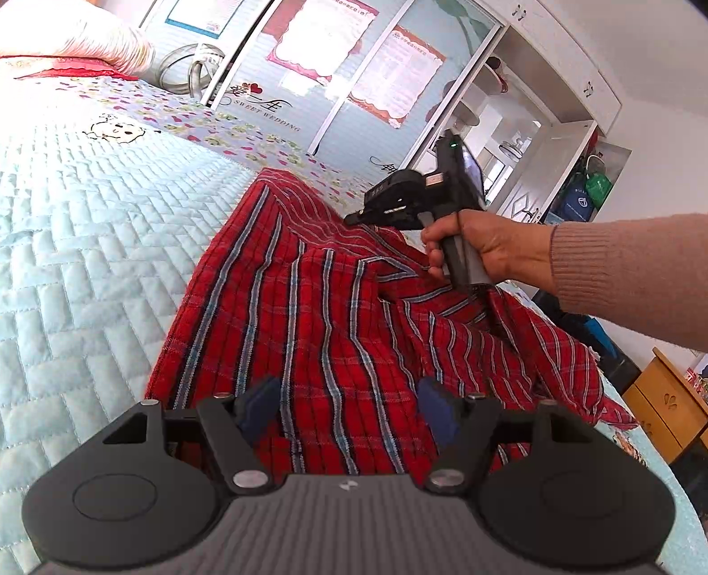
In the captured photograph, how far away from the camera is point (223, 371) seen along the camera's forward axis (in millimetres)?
134

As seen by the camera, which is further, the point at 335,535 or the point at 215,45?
the point at 215,45

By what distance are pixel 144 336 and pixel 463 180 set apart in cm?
29.8

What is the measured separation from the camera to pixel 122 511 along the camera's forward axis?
0.132 ft

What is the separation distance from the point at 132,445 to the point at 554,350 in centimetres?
44.5

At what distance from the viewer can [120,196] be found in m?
0.22

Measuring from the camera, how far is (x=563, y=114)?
90.28 inches

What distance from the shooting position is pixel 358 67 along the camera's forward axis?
170.8 cm

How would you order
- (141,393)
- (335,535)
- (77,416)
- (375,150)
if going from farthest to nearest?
(375,150) > (141,393) > (77,416) > (335,535)

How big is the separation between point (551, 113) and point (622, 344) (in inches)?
83.98

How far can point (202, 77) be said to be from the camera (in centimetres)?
151.2

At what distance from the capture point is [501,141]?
252.1cm

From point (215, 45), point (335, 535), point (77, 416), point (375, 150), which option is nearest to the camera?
point (335, 535)

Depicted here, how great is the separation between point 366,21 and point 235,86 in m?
0.88

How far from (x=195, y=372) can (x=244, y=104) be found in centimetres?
197.9

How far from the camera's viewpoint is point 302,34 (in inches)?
60.47

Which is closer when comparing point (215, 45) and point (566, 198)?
point (215, 45)

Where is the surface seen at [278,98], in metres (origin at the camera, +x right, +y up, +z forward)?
(-0.432, 1.104, 1.700)

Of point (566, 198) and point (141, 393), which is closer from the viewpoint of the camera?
point (141, 393)

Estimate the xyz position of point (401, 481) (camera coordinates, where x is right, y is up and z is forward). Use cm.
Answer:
(1.0, -3.8, 5.8)

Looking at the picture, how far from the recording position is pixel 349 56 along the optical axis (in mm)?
1661

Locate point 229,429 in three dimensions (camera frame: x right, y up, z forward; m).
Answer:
(-0.032, -0.036, 0.077)

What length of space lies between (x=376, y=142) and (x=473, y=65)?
90.4 centimetres
